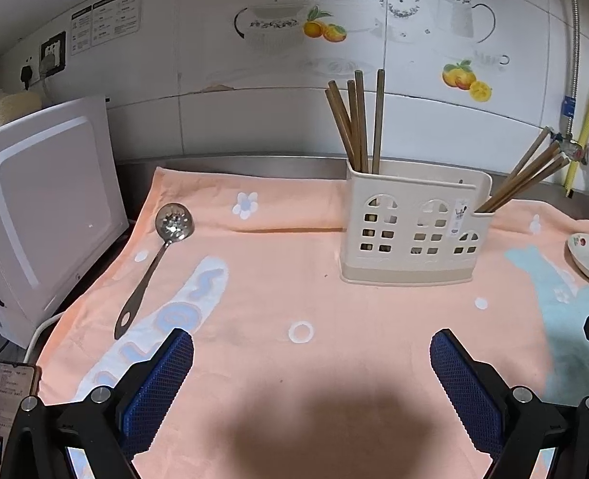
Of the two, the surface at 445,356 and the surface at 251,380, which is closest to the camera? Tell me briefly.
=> The surface at 445,356 is nearer the lens.
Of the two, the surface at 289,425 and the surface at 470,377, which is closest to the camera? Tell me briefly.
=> The surface at 470,377 is nearer the lens.
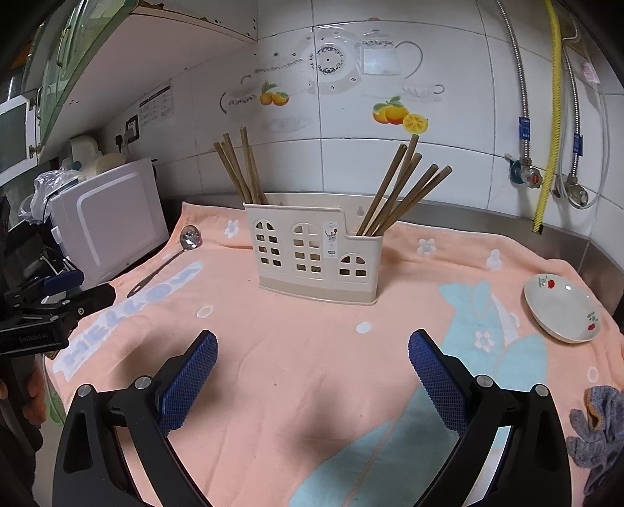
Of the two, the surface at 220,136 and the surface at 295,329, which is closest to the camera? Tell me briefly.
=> The surface at 295,329 is nearer the lens.
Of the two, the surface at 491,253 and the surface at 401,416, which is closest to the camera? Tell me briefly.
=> The surface at 401,416 is nearer the lens.
